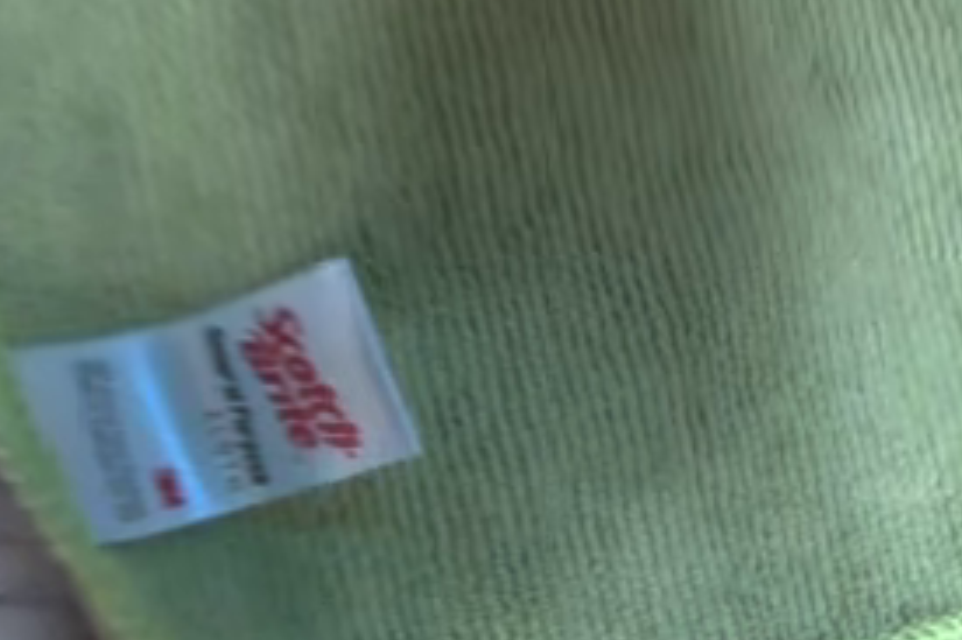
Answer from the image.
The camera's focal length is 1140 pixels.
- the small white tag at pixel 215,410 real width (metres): 0.019
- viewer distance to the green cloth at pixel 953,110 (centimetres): 14.3
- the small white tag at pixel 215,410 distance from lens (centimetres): 11.4
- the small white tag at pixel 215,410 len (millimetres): 33
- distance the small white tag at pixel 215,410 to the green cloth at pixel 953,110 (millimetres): 96
